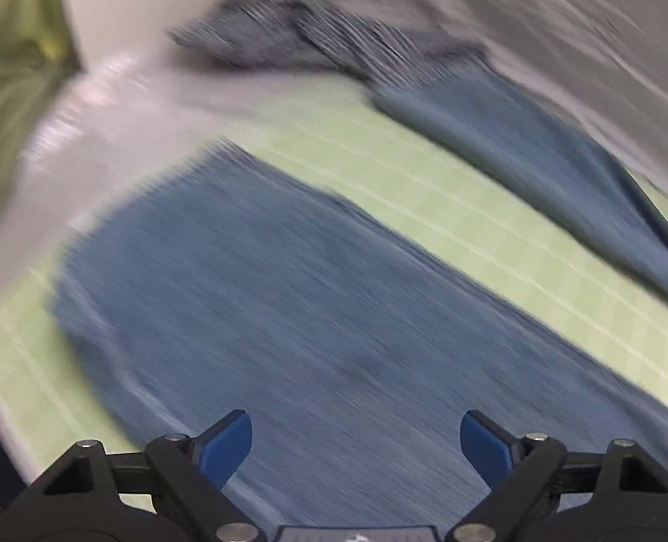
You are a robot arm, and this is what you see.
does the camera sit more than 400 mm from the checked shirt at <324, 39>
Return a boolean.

true

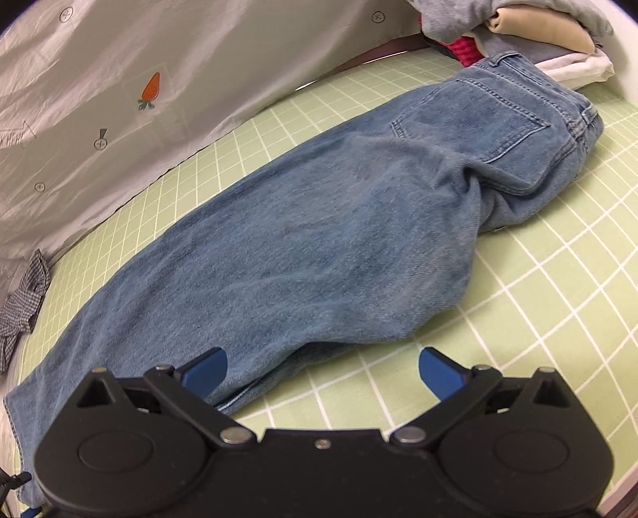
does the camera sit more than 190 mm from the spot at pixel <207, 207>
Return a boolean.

true

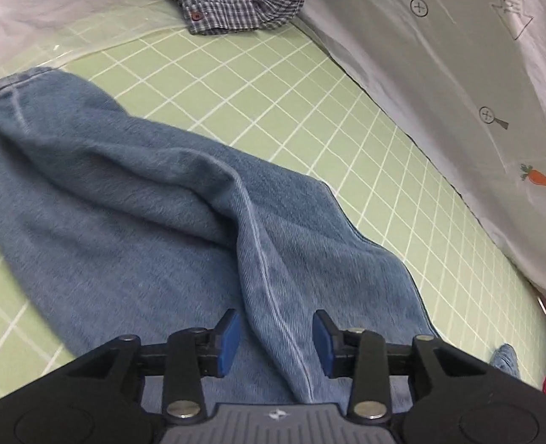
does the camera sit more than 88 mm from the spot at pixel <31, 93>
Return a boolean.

true

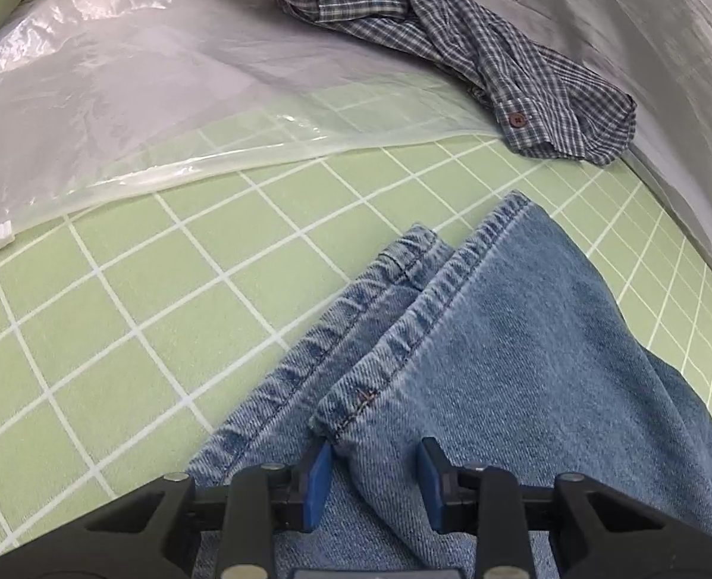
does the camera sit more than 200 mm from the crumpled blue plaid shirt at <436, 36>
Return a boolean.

true

